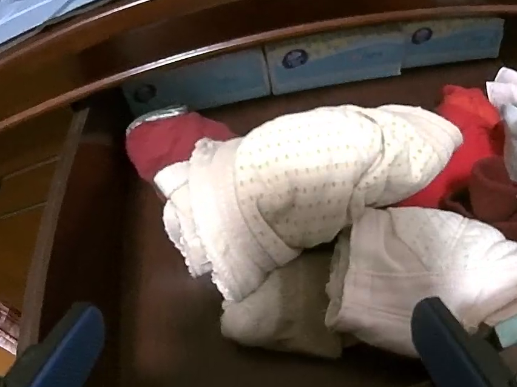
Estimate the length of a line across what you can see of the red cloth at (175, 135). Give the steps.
Physical size ~ 6.4 cm
Opposite edges: (130, 160), (207, 118)
Size in the image = sqrt((207 - 130)**2 + (160 - 118)**2) = 88 px
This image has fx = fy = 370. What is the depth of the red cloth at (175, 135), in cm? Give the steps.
Distance from the camera = focal length * physical size / size in the image = 370 * 6.4 / 88 = 26.9 cm
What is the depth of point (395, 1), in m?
0.193
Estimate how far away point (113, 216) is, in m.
0.234
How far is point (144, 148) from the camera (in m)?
0.252
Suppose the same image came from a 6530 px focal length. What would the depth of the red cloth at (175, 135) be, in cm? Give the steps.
Distance from the camera = focal length * physical size / size in the image = 6530 * 6.4 / 88 = 474.9 cm
